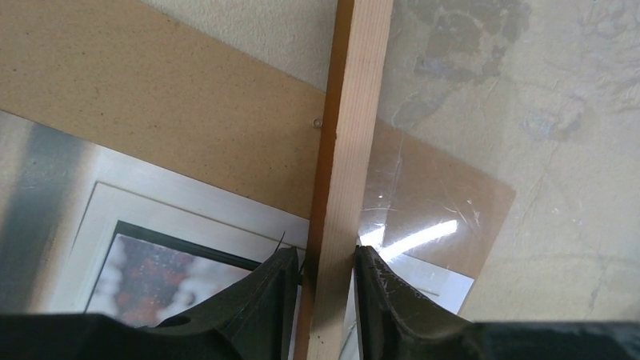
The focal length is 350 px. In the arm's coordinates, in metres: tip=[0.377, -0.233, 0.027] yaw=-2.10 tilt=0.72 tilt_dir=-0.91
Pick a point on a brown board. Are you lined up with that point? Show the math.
Brown board: pixel (160, 104)
Going straight down, the gripper lands at: (326, 253)
Gap right in the picture ≈ -0.061 m
Gap up in the picture ≈ 0.061 m
Picture right, in the arm's axes = (cos(yaw), sin(yaw)) = (cos(-2.10), sin(-2.10)) = (-0.505, -0.863)
Picture up, in the arm's axes = (-sin(yaw), cos(yaw)) = (0.863, -0.505)
Move = gap right × picture right + gap up × picture up = -0.061 × (-0.505, -0.863) + 0.061 × (0.863, -0.505) = (0.083, 0.022) m
New position = tip + move = (0.377, -0.233) + (0.083, 0.022) = (0.460, -0.211) m
Length of the move = √(0.083² + 0.022²) = 0.086 m
Lined up (within 0.02 m)? 0.086 ≥ 0.02, so no
